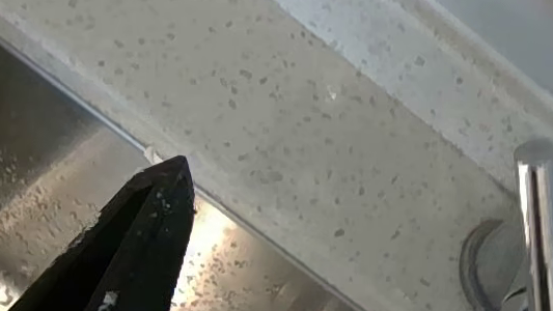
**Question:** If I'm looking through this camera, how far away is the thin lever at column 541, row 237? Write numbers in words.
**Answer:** one hundred fifty-six millimetres

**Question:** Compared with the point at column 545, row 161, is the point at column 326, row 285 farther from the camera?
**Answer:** yes

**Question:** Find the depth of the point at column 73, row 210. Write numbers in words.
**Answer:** three hundred forty millimetres

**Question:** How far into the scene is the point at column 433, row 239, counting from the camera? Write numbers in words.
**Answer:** two hundred eighty-five millimetres

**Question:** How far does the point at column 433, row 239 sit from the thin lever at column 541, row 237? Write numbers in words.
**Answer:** one hundred thirty millimetres

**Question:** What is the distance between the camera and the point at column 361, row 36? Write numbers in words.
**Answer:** three hundred one millimetres

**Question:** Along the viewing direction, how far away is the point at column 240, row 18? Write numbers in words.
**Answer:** three hundred four millimetres

